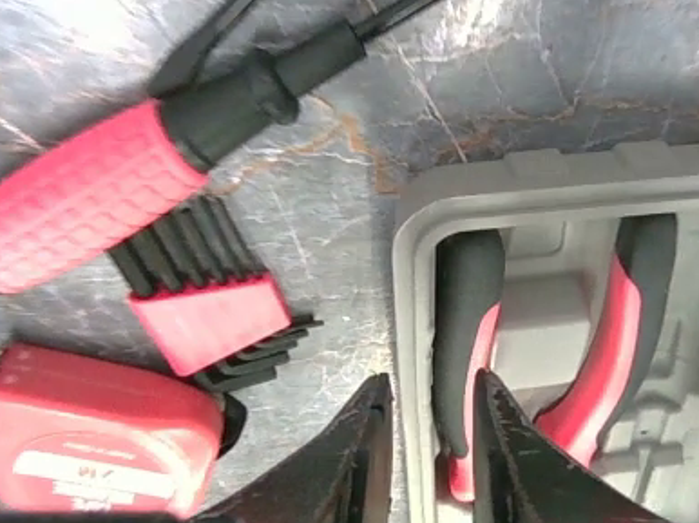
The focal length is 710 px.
Can you tell how far the spot at (611, 98) is from the camera?
6in.

Between the spot at (611, 98) and the spot at (160, 299), how far is it?
5in.

How far away does the spot at (107, 400) sit from the point where this was shot?
8in.

Compute the depth of the spot at (189, 433) in camera coordinates.
8in.

